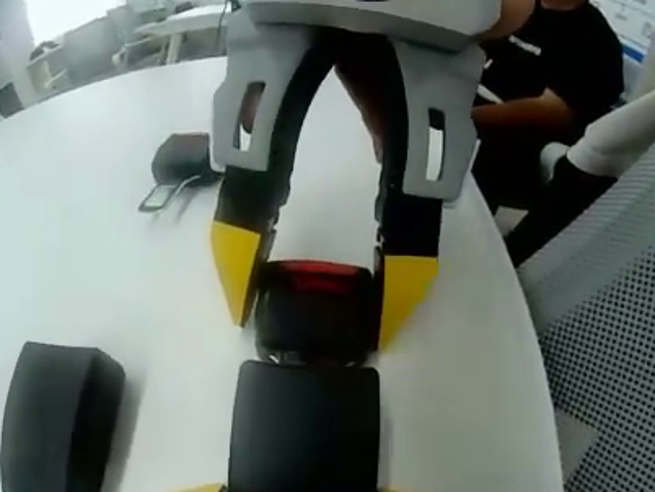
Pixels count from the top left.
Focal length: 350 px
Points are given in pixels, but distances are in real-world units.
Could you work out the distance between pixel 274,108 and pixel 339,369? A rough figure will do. 97 mm
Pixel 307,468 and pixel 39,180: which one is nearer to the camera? pixel 307,468
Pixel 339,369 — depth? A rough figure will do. 107 mm
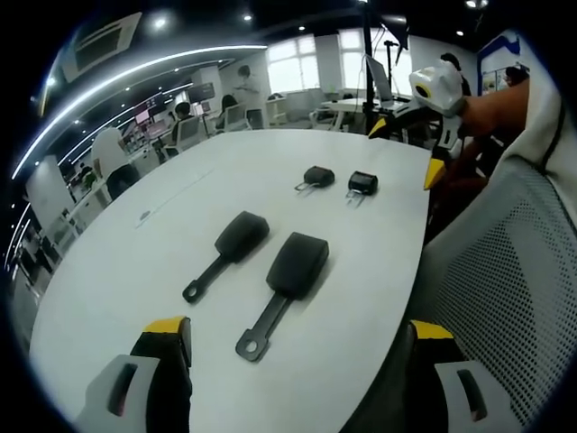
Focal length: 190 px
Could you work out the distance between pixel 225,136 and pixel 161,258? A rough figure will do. 752 mm
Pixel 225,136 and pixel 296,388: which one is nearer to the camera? pixel 296,388
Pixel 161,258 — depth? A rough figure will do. 267 mm
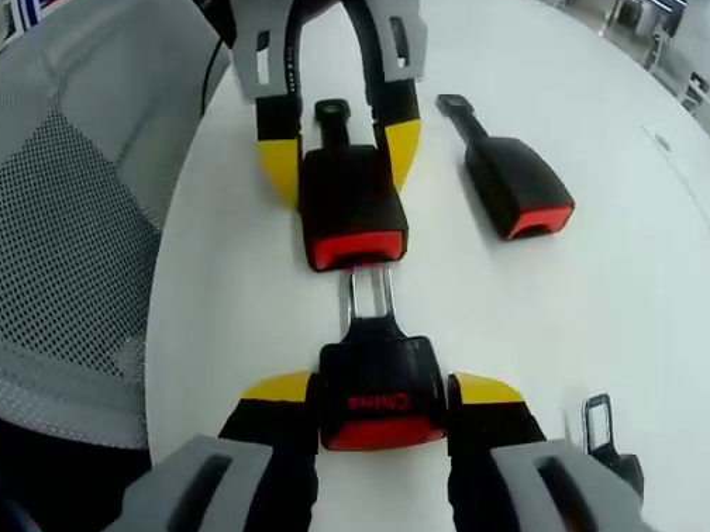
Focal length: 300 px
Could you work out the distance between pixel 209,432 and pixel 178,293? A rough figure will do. 79 mm
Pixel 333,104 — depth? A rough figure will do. 210 mm
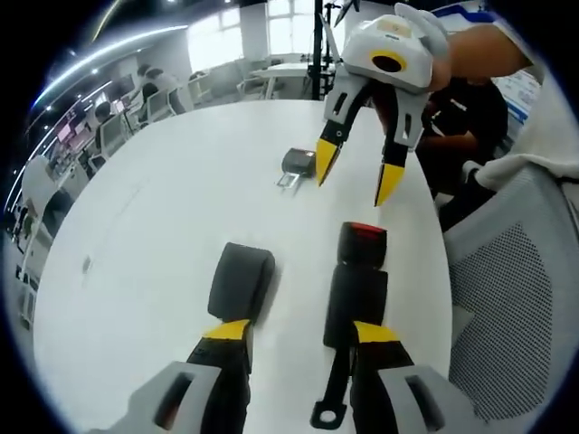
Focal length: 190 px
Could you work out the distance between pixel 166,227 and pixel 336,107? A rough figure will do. 258 mm
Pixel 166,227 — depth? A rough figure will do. 222 mm
